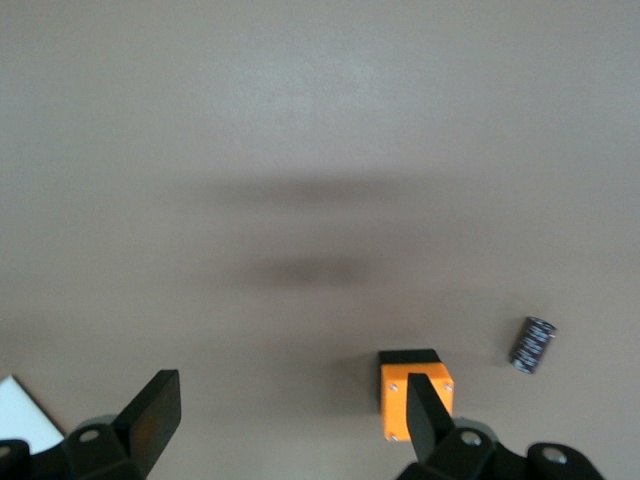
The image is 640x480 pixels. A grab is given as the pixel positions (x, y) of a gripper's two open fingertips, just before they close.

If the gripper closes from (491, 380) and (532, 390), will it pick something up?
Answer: No

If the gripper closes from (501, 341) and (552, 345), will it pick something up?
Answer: Yes

